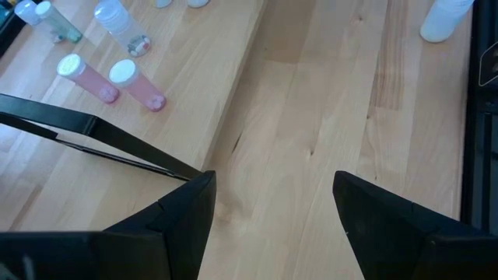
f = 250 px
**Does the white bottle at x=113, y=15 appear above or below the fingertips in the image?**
Above

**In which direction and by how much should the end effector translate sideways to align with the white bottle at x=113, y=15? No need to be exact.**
Left 16 cm

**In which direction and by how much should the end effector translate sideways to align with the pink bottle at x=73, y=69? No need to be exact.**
Left 19 cm

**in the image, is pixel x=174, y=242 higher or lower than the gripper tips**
Lower

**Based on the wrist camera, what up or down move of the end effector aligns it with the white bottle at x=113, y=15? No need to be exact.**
Up 9 cm

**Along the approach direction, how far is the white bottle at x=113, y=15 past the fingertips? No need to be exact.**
21 cm

